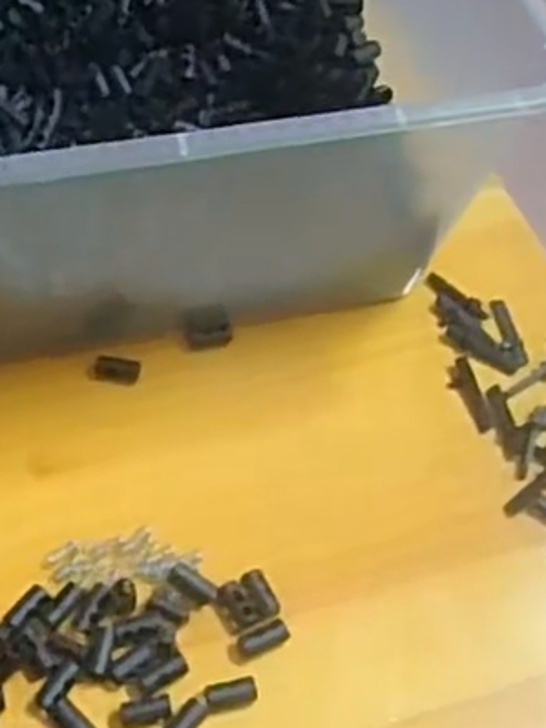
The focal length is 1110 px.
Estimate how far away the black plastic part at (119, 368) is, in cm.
48.3
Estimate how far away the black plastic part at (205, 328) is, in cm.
49.3
